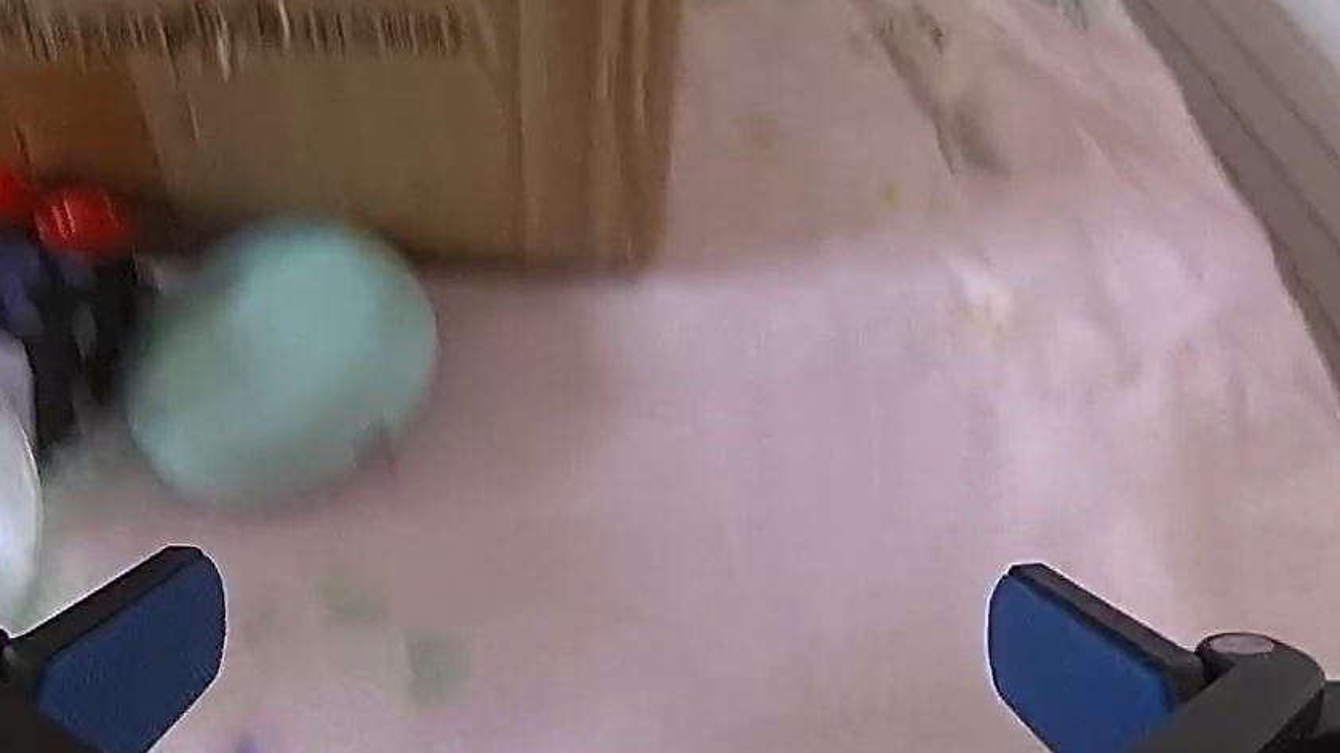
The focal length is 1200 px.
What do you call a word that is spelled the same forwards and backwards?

A word spelled the same in both directions is called a palindrome.

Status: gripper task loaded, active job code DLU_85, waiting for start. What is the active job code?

The active job code is DLU_85.

teleop here, will the teal ball at (x=283, y=386) fit between the pads at 3.8 cm open?

nope

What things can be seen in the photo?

There is a blurry rounded object, a brown box-like object, some red and dark items at the left edge, a pale cloth-like surface and two gripper fingers.

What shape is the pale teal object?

Rounded, roughly oval

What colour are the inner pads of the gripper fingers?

The pads are dark blue.

